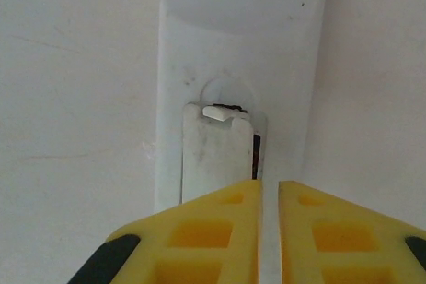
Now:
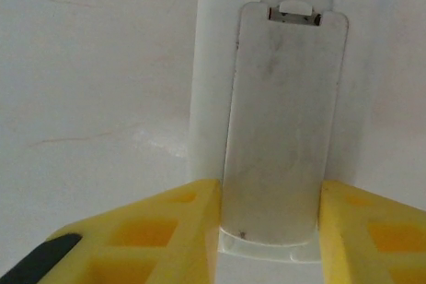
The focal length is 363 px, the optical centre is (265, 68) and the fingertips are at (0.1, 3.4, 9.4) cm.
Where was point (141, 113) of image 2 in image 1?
[112, 141]
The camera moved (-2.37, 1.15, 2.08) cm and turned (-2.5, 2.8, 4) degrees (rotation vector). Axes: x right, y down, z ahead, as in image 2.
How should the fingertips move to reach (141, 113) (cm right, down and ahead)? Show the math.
Match in image 1: (112, 141)
Lens distortion: small
Corrected for the turn = (112, 141) rotated by (2.5, -2.8, -4) degrees = (97, 137)
Shift in x = 97 - 141 = -44 px
Pixels from centre = 97 - 265 = -168 px
Depth = (focal length * move right - pixels from centre * move ahead) / shift = (363 * (-2.37) - (-168) * 2.08) / (-44) = (-860.31 - (-349.44)) / (-44) = -510.87 / (-44) = 11.6 cm
Right of the camera = (x - centre x) * depth / focal length = (141 - 265) * 11.6 / 363 = -4.0 cm
Down from the camera = (y - centre y) * depth / focal length = (113 - 68) * 11.6 / 363 = 1.4 cm
From the fingertips = (right, down, depth) - fingertips = (-4.0, 1.4, 11.6) - (0.1, 3.4, 9.4) = (-4.1, -2.0, 2.2) cm
If I closed now, would that point be between the fingertips? no
